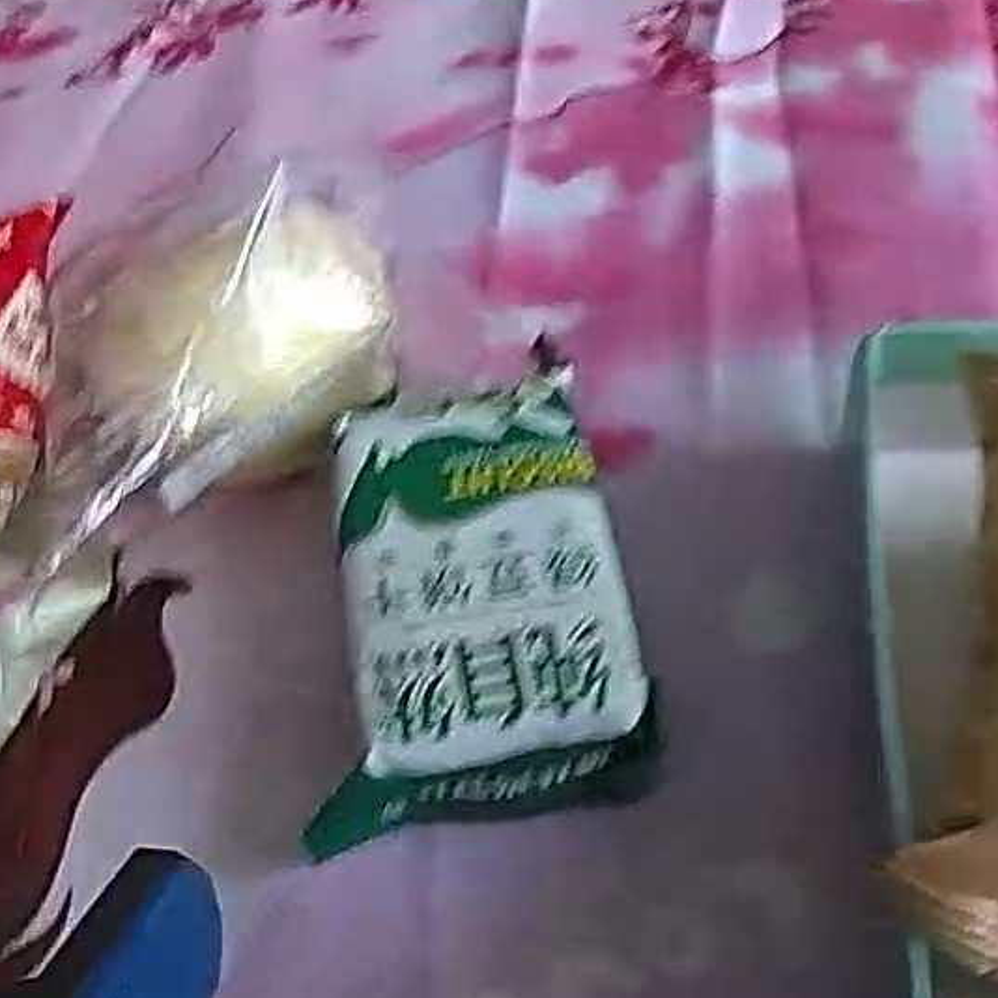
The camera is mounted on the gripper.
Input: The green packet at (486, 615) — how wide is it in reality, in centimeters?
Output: The green packet at (486, 615): about 4.0 centimeters.
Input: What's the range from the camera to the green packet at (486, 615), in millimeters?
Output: Roughly 156 millimeters.
